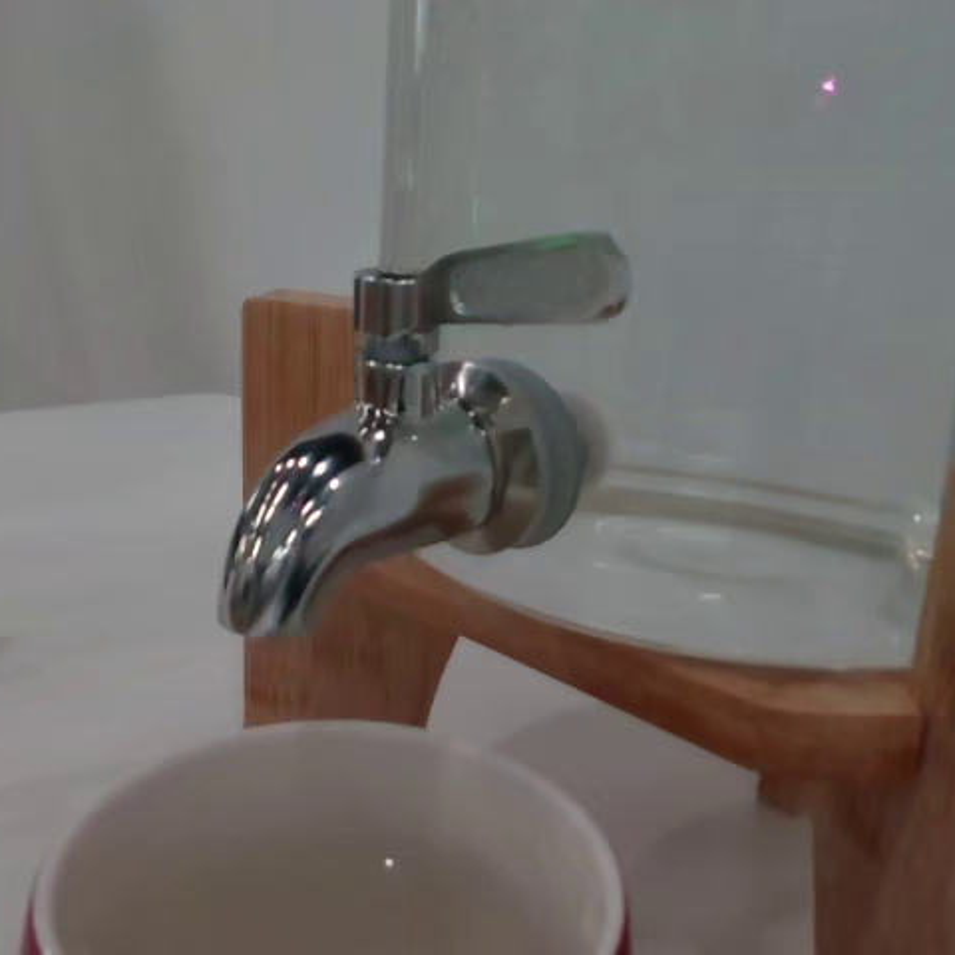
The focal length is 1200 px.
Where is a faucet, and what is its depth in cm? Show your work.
Location: (462, 452)
Opposite edges: (356, 401), (573, 506)
Apparent size = √((573 − 356)² + (506 − 401)²) = 241 px
Physical size ≈ 4.2 cm
Depth = focal length × physical size ÷ apparent size = 1200 × 4.2 ÷ 241 = 20.9 cm
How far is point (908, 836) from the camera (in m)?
0.201
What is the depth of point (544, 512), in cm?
20.3
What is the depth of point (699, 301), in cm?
19.9
